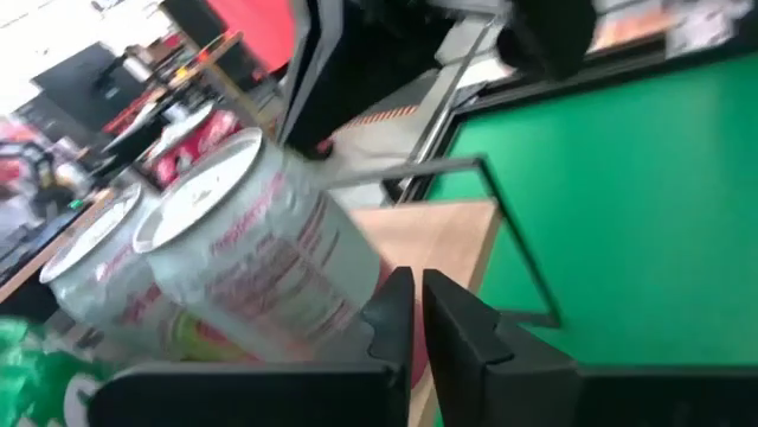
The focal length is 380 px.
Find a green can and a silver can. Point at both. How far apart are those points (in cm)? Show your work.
Green can: pixel (51, 377), depth: about 13.1 cm
Silver can: pixel (264, 260), depth: about 10.7 cm
Offset across the image: about 9.2 cm
Depth offset = 13.1 - 10.7 = 2.4 cm
Total distance = sqrt(offset across the image^2 + depth offset^2) = sqrt(9.2^2 + 2.4^2) = 9.5 cm
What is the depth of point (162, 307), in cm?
16.7
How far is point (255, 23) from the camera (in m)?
4.29
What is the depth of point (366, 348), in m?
0.06
